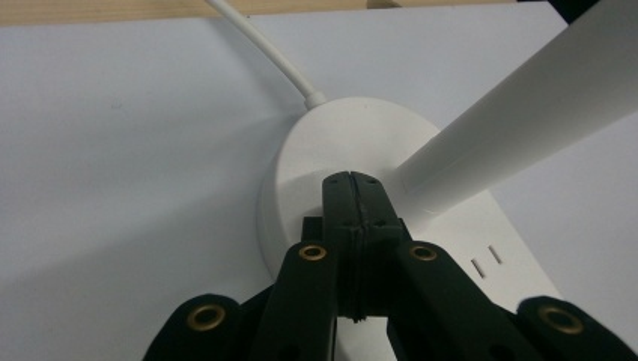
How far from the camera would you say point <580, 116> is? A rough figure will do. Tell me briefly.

About 7cm.

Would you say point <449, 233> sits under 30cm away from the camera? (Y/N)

Y

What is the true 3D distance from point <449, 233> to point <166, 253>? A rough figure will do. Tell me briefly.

approx 10cm

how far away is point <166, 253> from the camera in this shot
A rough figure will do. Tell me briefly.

About 11cm from the camera.

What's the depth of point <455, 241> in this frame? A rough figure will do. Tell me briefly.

About 13cm from the camera.

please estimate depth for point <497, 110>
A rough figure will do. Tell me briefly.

The camera is 8cm from point <497, 110>.

